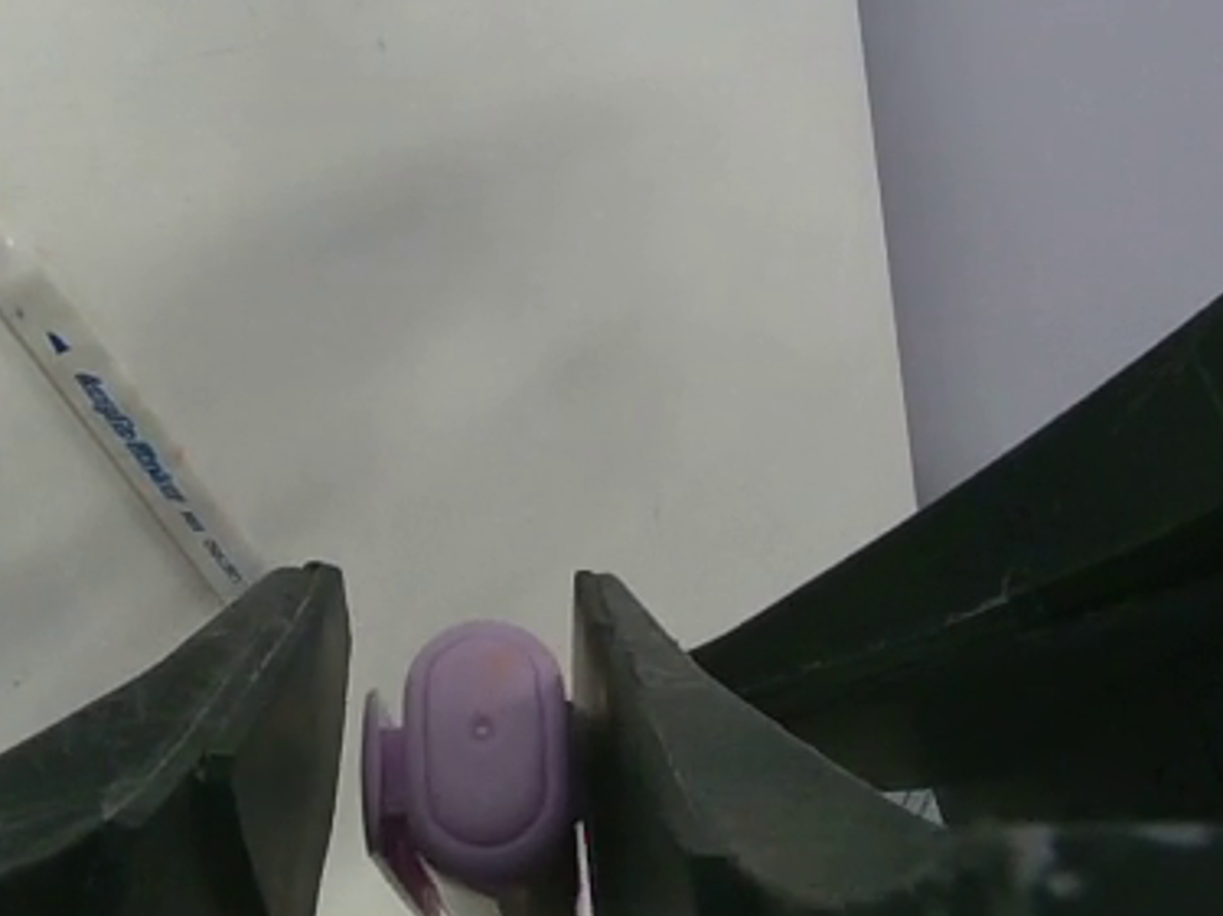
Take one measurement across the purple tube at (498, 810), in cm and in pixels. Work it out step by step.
Real size ≈ 1.8 cm
Endpoints: (367, 817), (572, 807)
Size in the image = √((572 − 367)² + (817 − 807)²) = 205 px
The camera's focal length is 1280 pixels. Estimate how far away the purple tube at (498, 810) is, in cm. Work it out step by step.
Depth = focal length × real size ÷ size in the image = 1280 × 1.8 ÷ 205 = 11.2 cm
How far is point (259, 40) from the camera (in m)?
0.272
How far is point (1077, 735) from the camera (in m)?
0.165
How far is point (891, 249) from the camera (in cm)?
70.5
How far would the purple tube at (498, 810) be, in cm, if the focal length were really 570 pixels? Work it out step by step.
Depth = focal length × real size ÷ size in the image = 570 × 1.8 ÷ 205 = 5.0 cm
